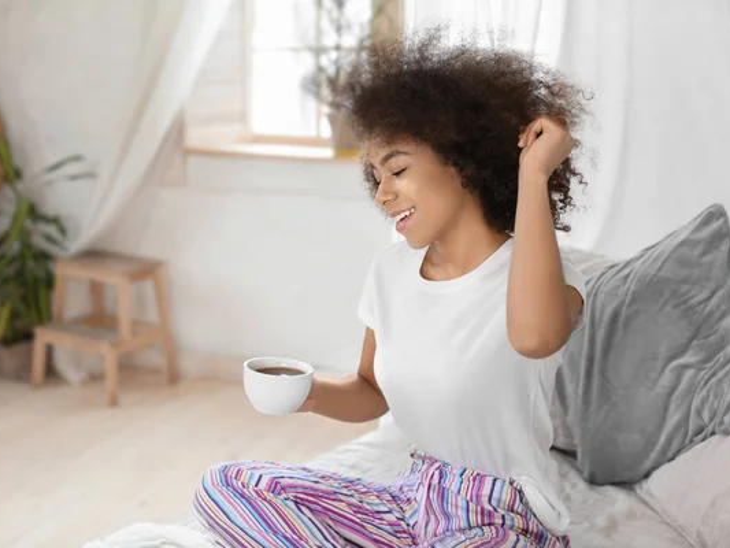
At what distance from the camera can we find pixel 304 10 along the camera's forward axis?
137 inches

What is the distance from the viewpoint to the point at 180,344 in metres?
3.70

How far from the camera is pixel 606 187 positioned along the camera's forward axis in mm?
2295

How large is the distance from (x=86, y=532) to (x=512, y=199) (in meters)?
1.54

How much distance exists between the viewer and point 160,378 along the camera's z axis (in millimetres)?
3635

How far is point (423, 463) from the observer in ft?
4.77

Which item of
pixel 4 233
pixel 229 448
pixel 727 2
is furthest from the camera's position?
pixel 4 233

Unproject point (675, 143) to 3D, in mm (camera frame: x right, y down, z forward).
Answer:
(678, -285, 2193)

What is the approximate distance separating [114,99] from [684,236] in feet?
7.56

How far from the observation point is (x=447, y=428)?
4.50 ft

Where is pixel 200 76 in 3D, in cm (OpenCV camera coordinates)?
(-57, -69, 352)

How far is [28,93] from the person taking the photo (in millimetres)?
3672

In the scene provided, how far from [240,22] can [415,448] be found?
7.83 feet

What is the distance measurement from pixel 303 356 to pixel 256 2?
127cm

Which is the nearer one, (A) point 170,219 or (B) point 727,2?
(B) point 727,2

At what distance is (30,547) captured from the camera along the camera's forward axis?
2.36 metres

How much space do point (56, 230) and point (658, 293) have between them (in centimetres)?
254

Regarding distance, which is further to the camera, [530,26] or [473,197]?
[530,26]

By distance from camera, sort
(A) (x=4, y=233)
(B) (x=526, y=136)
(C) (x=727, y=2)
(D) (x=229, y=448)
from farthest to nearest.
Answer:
(A) (x=4, y=233), (D) (x=229, y=448), (C) (x=727, y=2), (B) (x=526, y=136)

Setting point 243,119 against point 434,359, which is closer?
point 434,359

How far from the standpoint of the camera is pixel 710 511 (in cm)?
160

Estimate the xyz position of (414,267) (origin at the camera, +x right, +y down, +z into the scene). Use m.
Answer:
(0.07, -0.01, 1.48)

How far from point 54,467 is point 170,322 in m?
0.95
